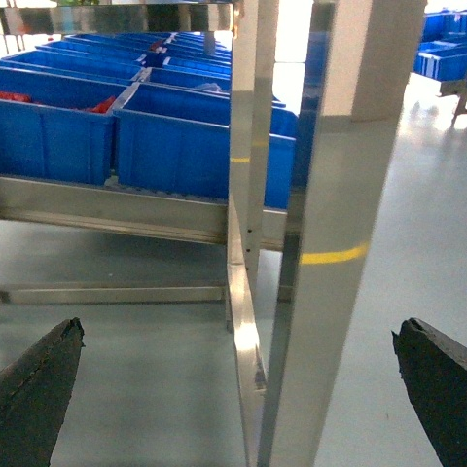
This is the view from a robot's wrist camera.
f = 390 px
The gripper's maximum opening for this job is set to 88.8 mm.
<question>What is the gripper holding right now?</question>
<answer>Nothing, it looks empty.</answer>
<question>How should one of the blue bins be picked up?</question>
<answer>Grip it firmly by the rim and keep it level.</answer>
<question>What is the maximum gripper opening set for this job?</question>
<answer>88.8 mm</answer>
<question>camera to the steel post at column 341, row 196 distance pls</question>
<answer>That's 18.6 cm.</answer>
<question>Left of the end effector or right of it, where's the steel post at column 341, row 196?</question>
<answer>Looks like right.</answer>
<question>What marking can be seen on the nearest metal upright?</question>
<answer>It has a yellow stripe across it.</answer>
